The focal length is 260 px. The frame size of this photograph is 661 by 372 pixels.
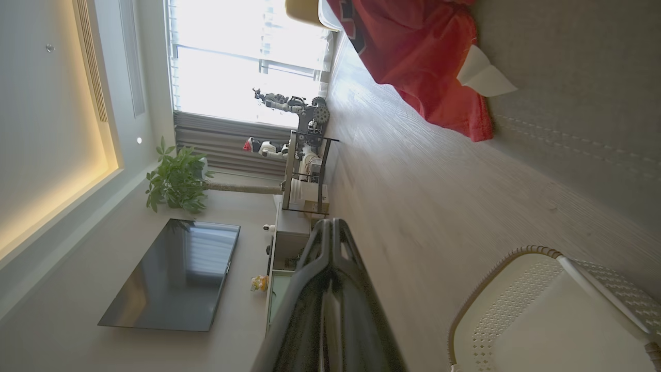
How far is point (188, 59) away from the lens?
3.702m

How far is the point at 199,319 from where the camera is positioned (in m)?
1.981

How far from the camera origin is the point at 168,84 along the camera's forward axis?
3.696m

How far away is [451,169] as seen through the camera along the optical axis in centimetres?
78.5

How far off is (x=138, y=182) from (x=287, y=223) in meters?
2.553

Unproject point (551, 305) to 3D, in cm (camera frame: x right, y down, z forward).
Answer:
(34.4, 18.7, 38.7)

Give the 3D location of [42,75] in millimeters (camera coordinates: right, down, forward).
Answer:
(-2700, -1033, 2275)

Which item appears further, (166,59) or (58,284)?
(166,59)

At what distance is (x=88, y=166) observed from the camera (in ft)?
9.646

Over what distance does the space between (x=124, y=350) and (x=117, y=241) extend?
1.314m

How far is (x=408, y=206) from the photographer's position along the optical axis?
102.3cm

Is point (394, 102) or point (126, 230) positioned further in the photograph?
point (126, 230)

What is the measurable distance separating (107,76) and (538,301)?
4.139m

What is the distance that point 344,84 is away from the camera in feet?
8.597

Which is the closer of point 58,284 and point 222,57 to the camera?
point 58,284

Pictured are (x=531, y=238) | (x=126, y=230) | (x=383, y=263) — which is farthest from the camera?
(x=126, y=230)

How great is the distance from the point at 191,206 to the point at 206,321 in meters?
1.780

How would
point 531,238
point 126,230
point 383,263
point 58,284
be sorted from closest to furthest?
point 531,238 < point 383,263 < point 58,284 < point 126,230

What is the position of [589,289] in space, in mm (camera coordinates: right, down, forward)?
(323, 129, 306)

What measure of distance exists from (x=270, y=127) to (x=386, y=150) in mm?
3010

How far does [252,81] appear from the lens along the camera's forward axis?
385.7 cm

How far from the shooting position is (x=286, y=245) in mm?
2534

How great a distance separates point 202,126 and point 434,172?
13.115 feet
